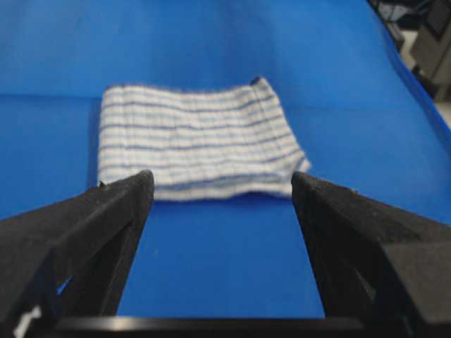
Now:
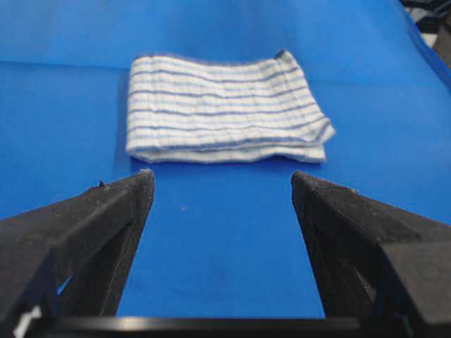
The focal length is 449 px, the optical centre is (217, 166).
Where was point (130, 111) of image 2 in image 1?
[101, 147]
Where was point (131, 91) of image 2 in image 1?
[102, 125]
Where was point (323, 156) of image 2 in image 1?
hidden
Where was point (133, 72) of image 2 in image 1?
[104, 105]
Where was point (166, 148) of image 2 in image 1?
hidden
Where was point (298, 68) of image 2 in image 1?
[274, 96]
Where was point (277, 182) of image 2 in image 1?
[252, 219]
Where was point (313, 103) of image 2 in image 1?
[289, 133]
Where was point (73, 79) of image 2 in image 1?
[43, 111]
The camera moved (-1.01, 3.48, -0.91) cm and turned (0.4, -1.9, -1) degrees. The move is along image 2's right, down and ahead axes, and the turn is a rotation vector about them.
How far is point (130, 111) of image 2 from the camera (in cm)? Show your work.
In image 1: (101, 147)
Lens distortion: small
Corrected for the turn = (101, 147) rotated by (-0.4, 1.9, 1) degrees = (117, 148)
Disparity in y = 148 - 111 = 37 px
Pixels from centre = 148 - 166 = -18 px
Depth = (focal length · move down - pixels from centre · move ahead) / disparity = (449 · 3.48 - (-18) · (-0.91)) / 37 = (1562.52 - 16.38) / 37 = 1546.14 / 37 = 41.8 cm
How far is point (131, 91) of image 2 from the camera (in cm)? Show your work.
In image 1: (102, 125)
Lens distortion: small
Corrected for the turn = (102, 125) rotated by (-0.4, 1.9, 1) degrees = (119, 127)
Disparity in y = 127 - 91 = 36 px
Pixels from centre = 127 - 166 = -39 px
Depth = (focal length · move down - pixels from centre · move ahead) / disparity = (449 · 3.48 - (-39) · (-0.91)) / 36 = (1562.52 - 35.49) / 36 = 1527.03 / 36 = 42.4 cm
